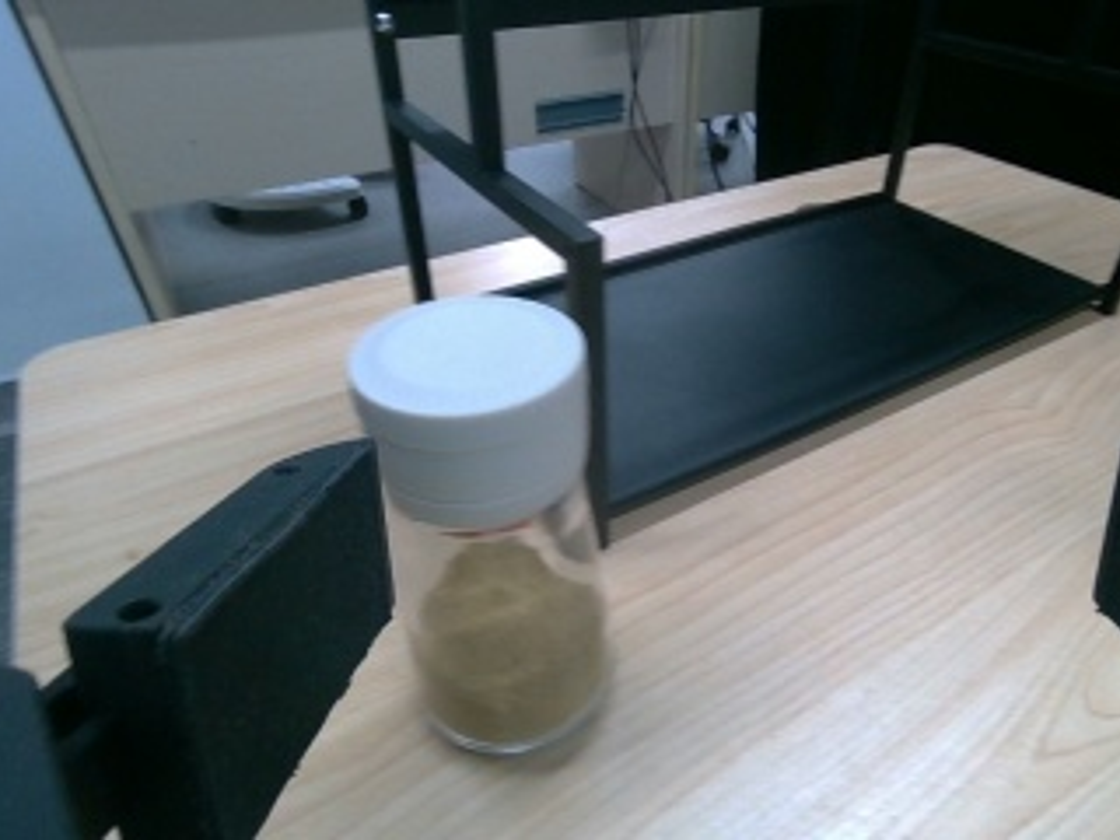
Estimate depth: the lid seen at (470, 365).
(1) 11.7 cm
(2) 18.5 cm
(2)
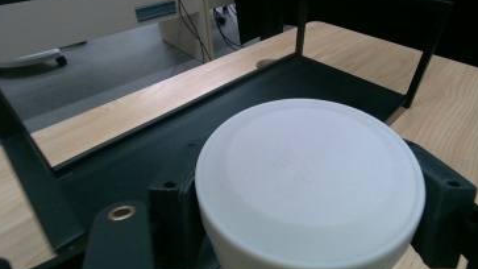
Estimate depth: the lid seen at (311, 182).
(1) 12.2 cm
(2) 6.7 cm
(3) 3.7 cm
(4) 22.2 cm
(2)
